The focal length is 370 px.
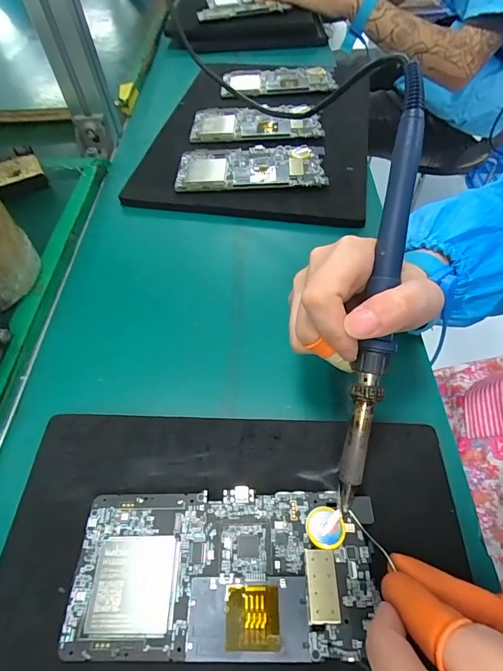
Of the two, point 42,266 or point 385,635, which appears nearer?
point 385,635

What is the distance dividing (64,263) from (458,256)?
0.325 meters

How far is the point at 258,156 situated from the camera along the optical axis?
402 millimetres

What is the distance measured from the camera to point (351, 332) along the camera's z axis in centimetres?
18.5

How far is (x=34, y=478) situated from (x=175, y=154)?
370 mm

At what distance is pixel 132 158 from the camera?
0.447 metres

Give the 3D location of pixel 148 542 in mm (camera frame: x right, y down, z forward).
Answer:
(-55, 111, 198)

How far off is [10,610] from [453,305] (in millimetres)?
326

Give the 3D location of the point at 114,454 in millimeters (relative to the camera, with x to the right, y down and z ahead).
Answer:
(-85, 75, 231)

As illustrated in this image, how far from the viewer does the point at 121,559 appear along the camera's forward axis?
192 millimetres

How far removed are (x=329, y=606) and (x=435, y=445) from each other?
0.369 ft

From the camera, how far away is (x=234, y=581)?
186 mm

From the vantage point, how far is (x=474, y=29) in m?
0.608

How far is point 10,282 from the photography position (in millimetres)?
284

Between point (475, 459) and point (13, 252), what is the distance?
42.6 cm

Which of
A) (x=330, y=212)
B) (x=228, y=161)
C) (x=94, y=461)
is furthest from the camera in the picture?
(x=228, y=161)

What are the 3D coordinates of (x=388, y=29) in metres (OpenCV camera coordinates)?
(0.228, -0.510, 0.617)

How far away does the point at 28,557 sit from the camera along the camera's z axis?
20.0 centimetres

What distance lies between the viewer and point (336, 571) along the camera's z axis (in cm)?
18.5

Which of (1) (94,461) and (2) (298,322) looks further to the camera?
(1) (94,461)

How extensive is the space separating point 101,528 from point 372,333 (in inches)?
7.06

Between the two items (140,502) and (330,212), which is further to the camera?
(330,212)

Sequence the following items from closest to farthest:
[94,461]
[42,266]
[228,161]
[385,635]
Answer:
[385,635] → [94,461] → [42,266] → [228,161]
